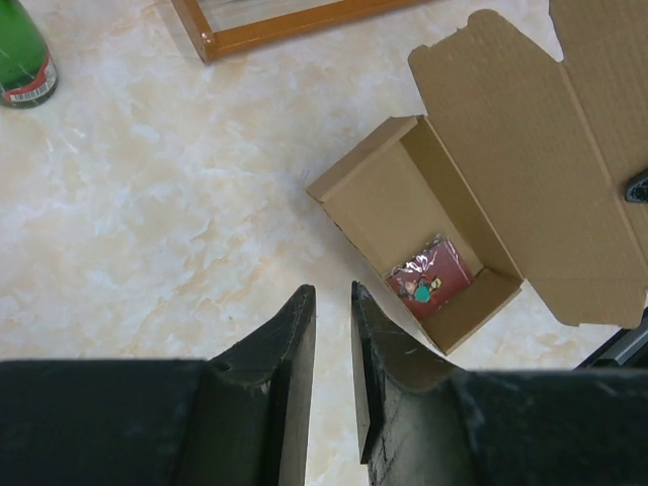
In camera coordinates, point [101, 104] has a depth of 13.9 inches.
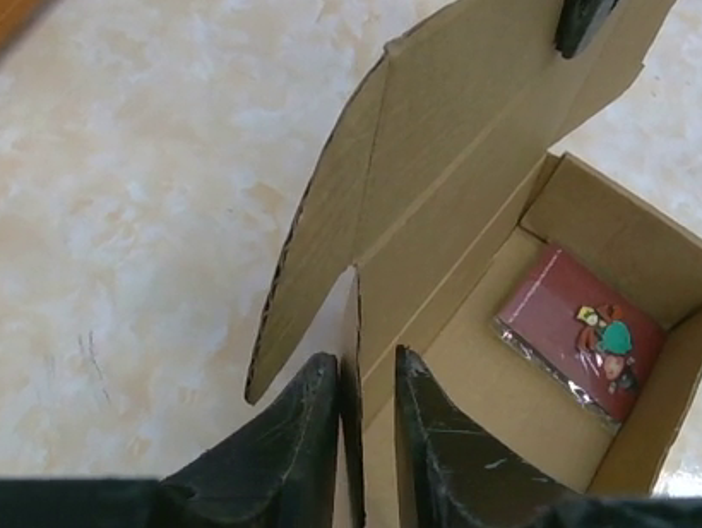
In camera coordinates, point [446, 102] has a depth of 4.6 inches.
